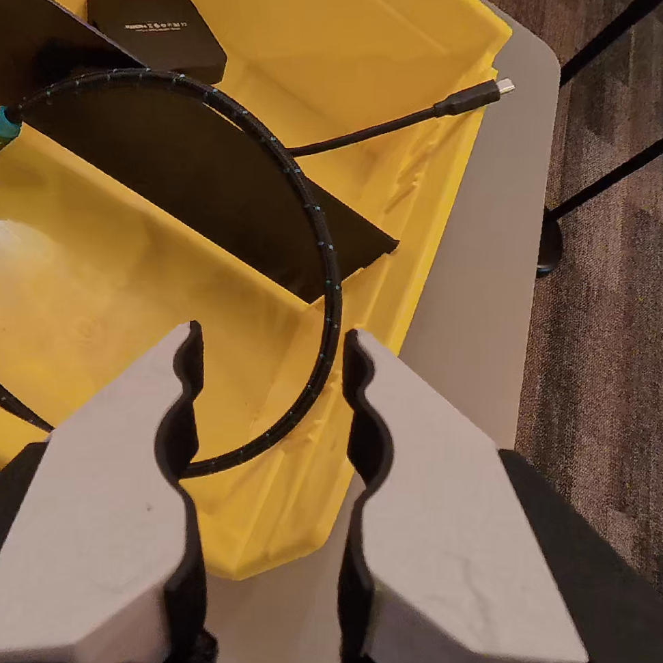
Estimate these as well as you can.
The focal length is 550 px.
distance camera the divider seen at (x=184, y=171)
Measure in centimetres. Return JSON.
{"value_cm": 25}

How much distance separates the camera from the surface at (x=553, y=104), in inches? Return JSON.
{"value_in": 20}

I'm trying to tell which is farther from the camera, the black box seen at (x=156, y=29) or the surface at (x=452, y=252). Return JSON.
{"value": "surface at (x=452, y=252)"}

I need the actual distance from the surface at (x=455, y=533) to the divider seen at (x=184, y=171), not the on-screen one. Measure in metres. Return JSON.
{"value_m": 0.22}

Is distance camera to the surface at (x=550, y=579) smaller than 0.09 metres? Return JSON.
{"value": true}

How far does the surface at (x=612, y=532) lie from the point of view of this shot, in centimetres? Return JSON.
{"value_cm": 135}

